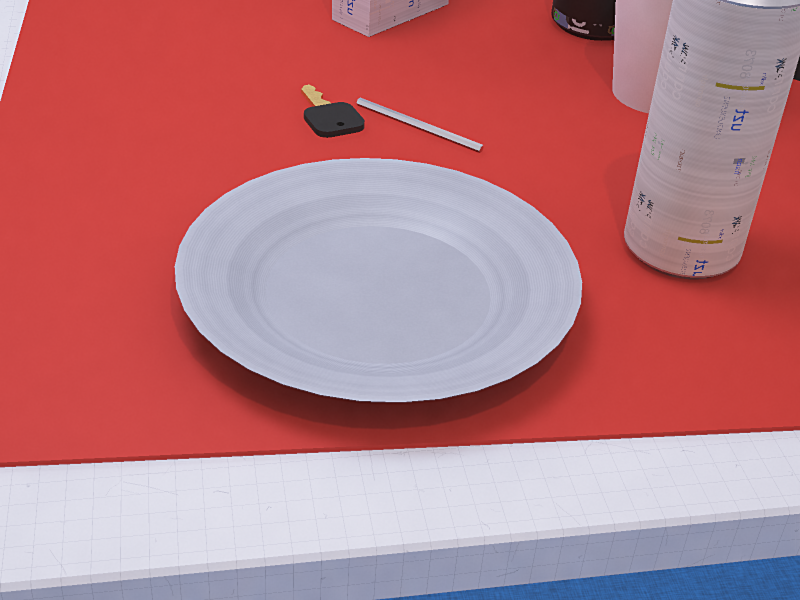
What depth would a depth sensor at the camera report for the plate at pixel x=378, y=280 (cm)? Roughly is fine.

The distance from the camera to the plate at pixel x=378, y=280 comes out to 51 cm.

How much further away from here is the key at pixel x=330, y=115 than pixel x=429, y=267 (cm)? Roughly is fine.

Depth-wise, the key at pixel x=330, y=115 exceeds pixel x=429, y=267 by 10 cm.

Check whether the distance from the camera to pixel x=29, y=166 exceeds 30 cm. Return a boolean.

true

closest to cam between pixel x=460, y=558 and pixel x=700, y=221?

Of pixel x=460, y=558 and pixel x=700, y=221, the lower depth value goes to pixel x=460, y=558.

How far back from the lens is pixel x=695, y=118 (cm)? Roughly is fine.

The camera sees pixel x=695, y=118 at a depth of 48 cm.

